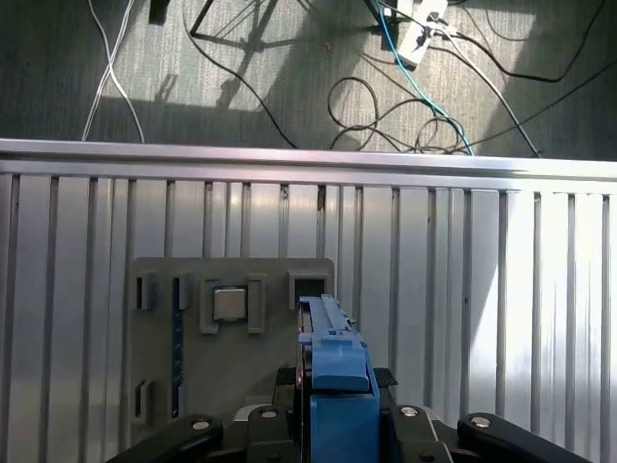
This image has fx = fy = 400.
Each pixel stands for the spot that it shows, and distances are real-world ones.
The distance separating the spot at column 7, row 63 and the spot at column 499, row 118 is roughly 1.6 metres.
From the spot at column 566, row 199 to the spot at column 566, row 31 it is 1.3 metres.
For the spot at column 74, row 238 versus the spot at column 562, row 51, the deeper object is the spot at column 562, row 51.
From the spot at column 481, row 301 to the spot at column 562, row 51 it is 1.3 metres.
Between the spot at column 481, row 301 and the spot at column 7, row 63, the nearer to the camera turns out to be the spot at column 481, row 301.
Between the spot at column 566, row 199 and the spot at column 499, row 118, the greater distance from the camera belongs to the spot at column 499, row 118.
